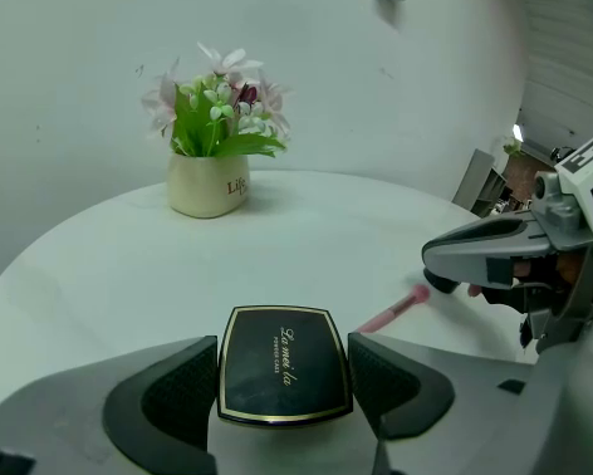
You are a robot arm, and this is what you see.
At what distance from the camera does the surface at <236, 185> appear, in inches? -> 9.6 inches
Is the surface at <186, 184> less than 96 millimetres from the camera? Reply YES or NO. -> NO
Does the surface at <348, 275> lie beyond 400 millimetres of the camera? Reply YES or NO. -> NO
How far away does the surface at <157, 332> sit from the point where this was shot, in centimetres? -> 10.5 centimetres
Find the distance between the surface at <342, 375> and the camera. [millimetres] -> 87 millimetres
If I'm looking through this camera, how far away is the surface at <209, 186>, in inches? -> 8.3 inches
